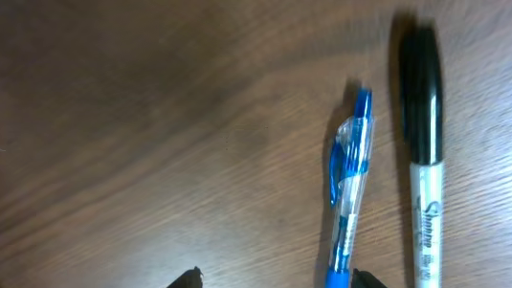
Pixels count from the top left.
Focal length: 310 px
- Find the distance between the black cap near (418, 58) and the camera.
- 108 millimetres
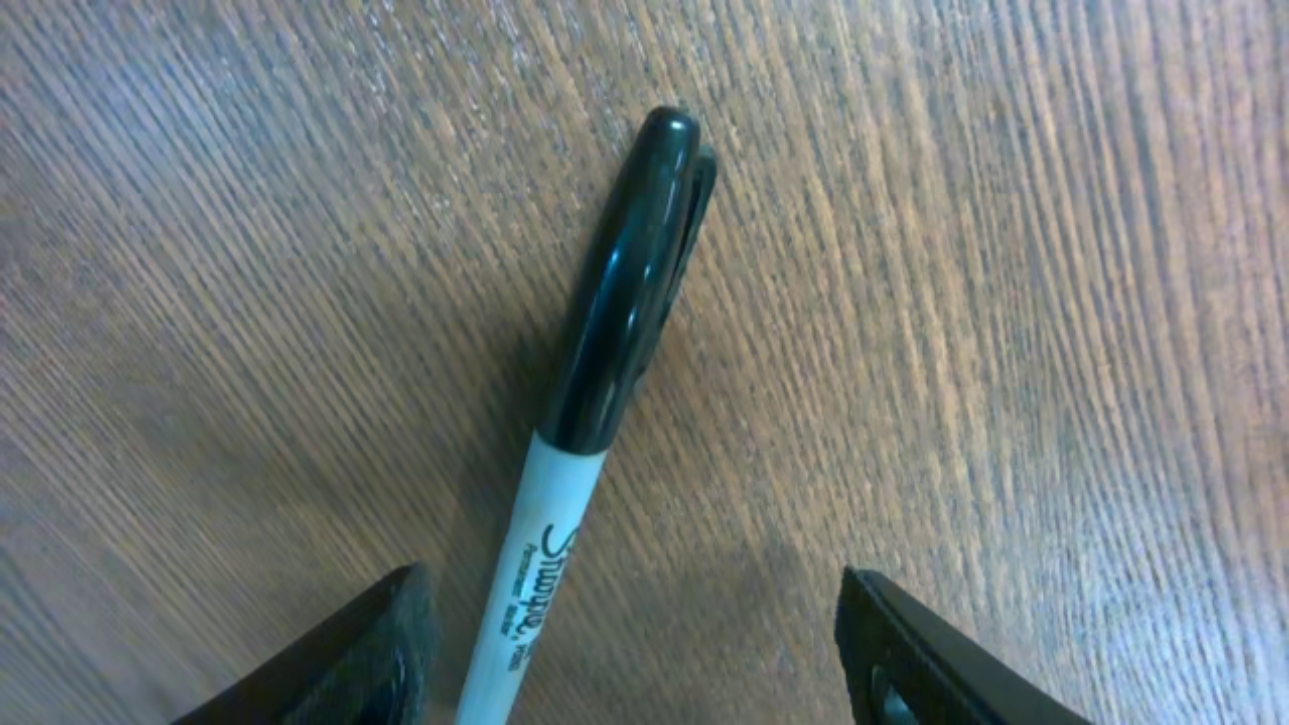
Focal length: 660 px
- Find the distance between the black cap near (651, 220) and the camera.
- 92 millimetres
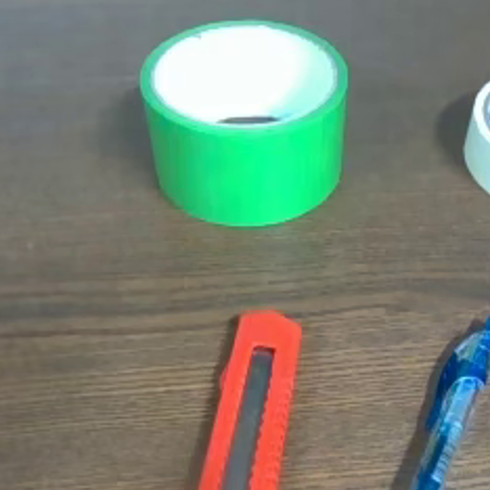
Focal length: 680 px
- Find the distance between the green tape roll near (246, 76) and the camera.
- 336 millimetres
